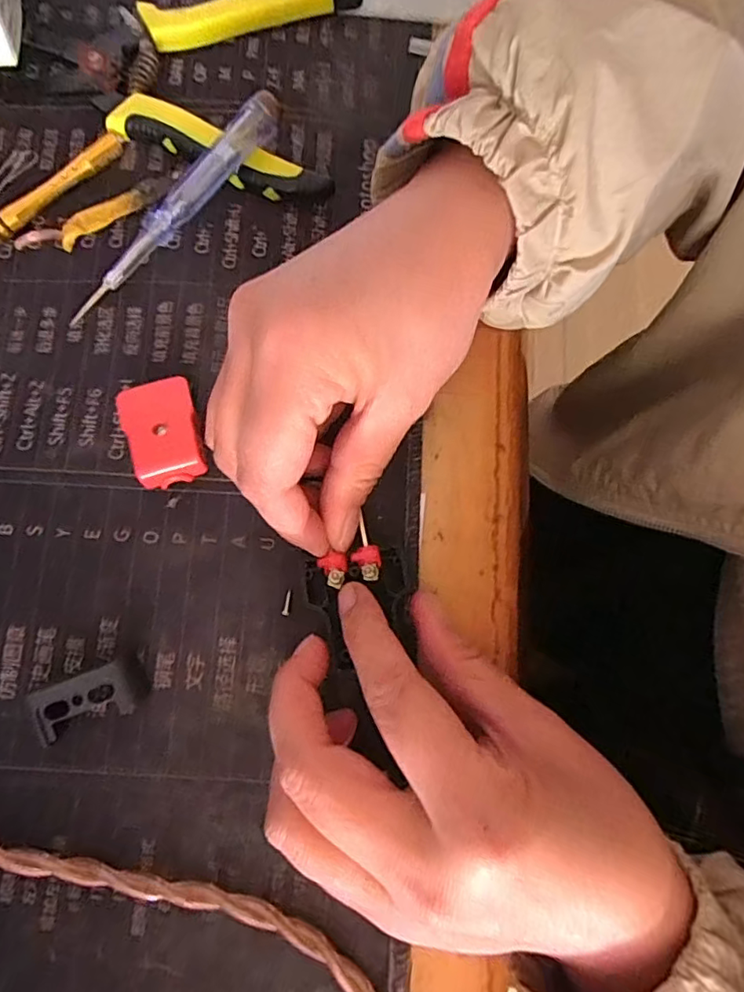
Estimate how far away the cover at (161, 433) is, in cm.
22.4
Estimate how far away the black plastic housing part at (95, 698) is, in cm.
20.3
